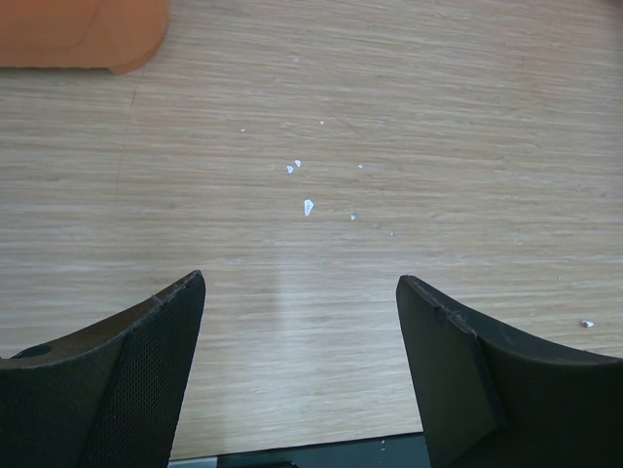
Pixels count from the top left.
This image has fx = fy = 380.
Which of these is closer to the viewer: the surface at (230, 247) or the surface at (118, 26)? surface at (118, 26)
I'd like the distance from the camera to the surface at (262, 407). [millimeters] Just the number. 346
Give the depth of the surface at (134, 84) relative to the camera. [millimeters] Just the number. 357
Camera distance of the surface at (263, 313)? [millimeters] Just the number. 356
